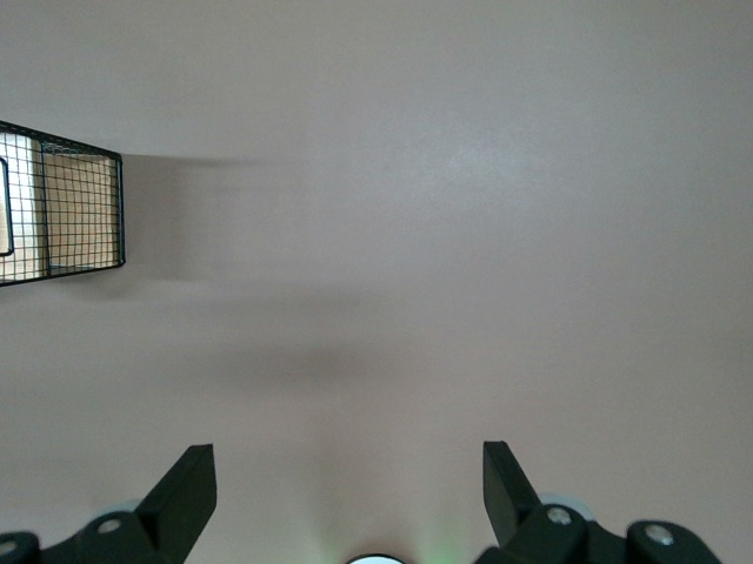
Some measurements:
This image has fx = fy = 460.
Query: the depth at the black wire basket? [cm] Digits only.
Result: 55.8
